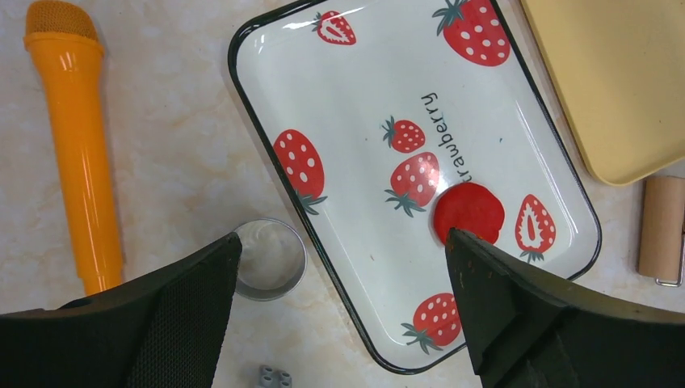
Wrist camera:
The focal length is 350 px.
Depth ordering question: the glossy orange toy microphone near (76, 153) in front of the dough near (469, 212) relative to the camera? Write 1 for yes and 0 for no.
1

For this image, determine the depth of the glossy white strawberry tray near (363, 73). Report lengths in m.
Approximately 0.335 m

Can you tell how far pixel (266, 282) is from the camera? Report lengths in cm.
Approximately 31.8 cm

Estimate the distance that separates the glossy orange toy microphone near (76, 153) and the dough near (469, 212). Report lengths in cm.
Approximately 33.8 cm

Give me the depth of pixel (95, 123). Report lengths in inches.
Approximately 10.9 in

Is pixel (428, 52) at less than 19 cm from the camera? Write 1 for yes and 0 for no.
0

